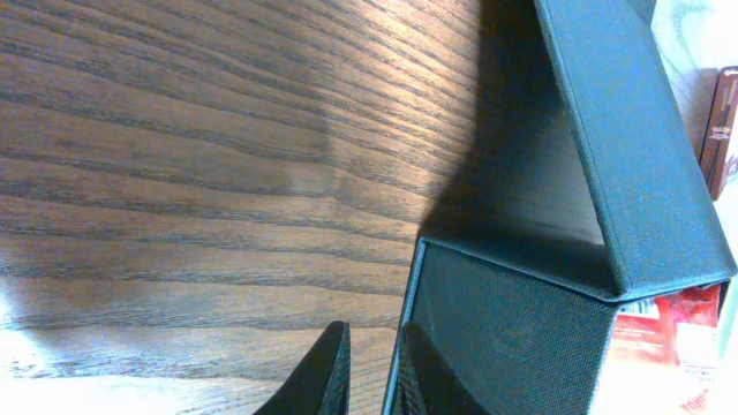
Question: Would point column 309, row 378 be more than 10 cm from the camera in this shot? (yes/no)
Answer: No.

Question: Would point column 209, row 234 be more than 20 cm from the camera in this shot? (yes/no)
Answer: No.

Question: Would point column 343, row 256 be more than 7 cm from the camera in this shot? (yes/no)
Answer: Yes.

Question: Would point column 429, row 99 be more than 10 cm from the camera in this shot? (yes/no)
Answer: Yes.

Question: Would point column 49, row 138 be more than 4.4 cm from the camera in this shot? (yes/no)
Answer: Yes.

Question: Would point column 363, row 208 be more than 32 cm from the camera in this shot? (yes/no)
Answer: No.

